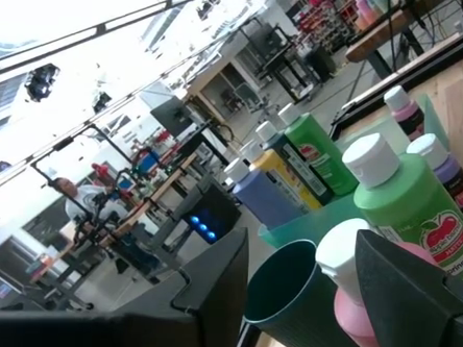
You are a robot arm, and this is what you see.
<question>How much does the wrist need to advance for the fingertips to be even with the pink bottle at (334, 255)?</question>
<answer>1.8 centimeters</answer>
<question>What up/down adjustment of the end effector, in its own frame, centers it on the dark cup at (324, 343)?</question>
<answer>down: 13.5 centimeters</answer>
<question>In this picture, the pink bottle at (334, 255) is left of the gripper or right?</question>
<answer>right</answer>
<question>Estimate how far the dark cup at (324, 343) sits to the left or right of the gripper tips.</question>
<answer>right: 2.4 centimeters</answer>
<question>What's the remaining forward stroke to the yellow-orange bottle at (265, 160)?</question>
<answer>36.8 centimeters</answer>
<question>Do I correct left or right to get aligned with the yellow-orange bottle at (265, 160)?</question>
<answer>left</answer>
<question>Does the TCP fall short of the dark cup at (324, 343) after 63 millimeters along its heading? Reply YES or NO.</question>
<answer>YES</answer>
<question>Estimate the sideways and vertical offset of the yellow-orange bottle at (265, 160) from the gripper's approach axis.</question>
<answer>left: 2.9 centimeters, then down: 6.8 centimeters</answer>
